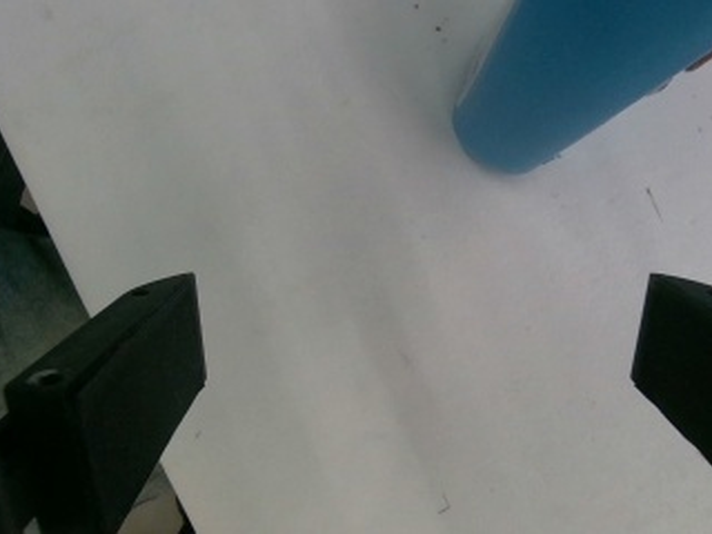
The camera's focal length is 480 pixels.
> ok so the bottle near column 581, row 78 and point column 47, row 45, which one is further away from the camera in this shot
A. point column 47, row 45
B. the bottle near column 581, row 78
A
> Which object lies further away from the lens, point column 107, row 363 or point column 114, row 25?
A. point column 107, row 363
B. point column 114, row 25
B
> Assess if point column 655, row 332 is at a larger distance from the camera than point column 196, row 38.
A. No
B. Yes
A
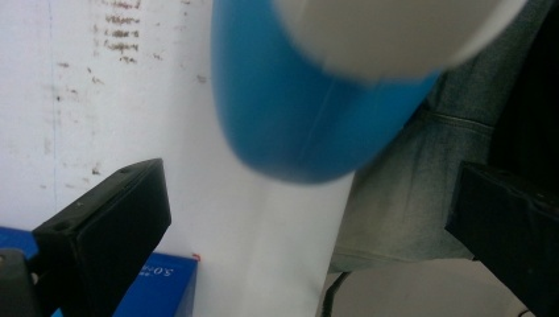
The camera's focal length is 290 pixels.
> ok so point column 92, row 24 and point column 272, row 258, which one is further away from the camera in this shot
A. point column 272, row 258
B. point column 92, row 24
A
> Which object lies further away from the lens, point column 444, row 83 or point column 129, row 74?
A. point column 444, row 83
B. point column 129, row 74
A
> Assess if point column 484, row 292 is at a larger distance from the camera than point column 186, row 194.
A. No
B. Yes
B
